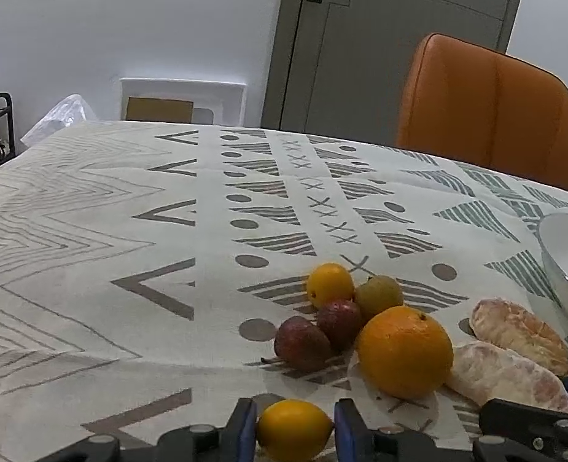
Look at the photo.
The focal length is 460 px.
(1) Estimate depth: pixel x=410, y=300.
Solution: Looks like 25.5 cm.
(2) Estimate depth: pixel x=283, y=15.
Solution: Looks like 149.2 cm.
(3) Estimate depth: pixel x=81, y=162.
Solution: Looks like 36.6 cm.
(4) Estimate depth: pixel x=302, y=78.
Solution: Looks like 160.6 cm.
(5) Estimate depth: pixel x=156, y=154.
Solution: Looks like 39.4 cm.
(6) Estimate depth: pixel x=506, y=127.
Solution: Looks like 78.3 cm.
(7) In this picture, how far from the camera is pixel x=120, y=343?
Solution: Looks like 19.0 cm.
